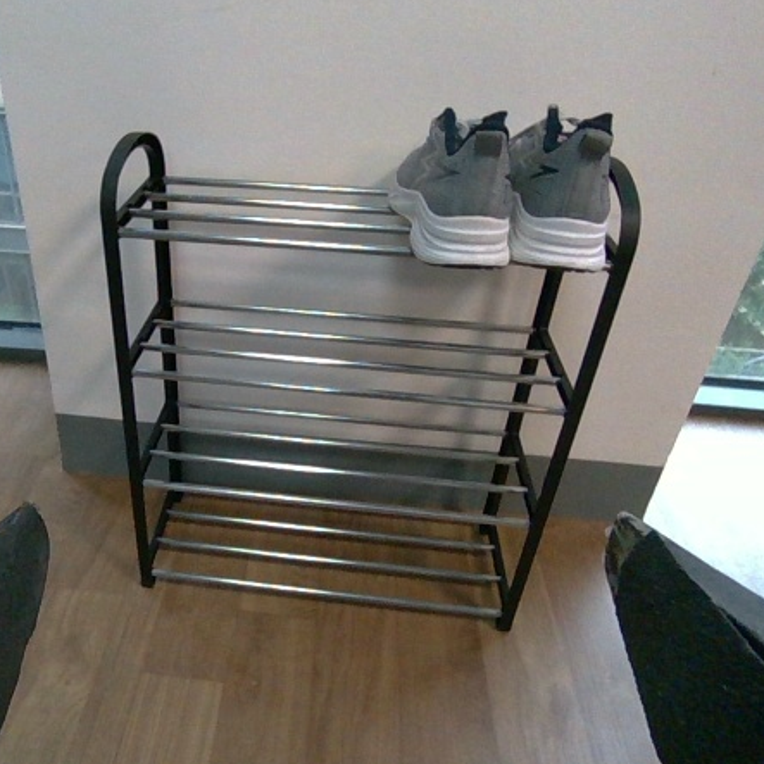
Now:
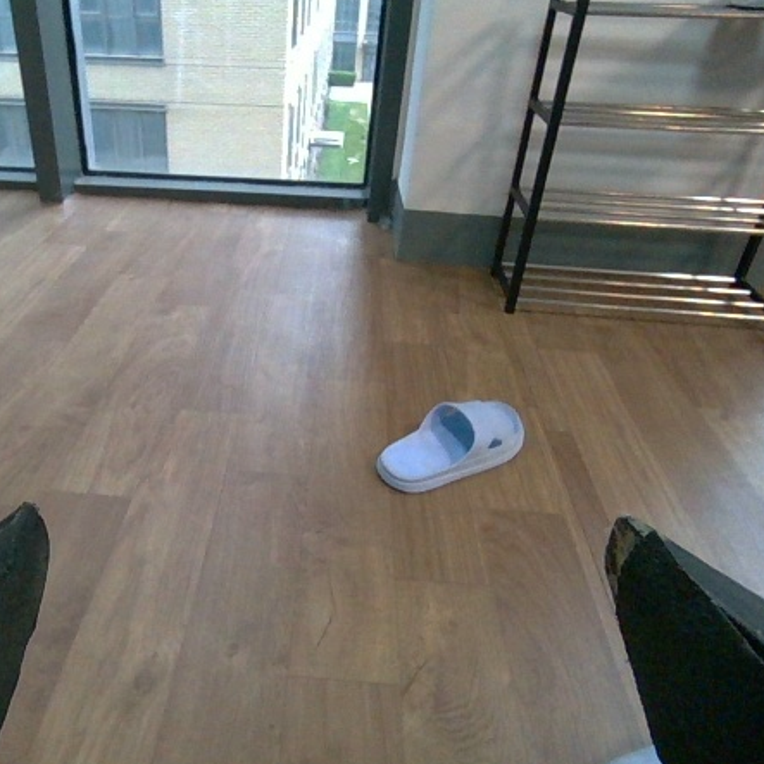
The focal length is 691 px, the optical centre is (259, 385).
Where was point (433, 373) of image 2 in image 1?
hidden
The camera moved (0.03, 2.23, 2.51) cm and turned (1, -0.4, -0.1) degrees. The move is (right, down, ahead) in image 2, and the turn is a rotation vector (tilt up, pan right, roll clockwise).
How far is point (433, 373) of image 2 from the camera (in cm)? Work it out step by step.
Same point in image 1: hidden, so can't triangulate
Estimated depth ≈ 109.7 cm
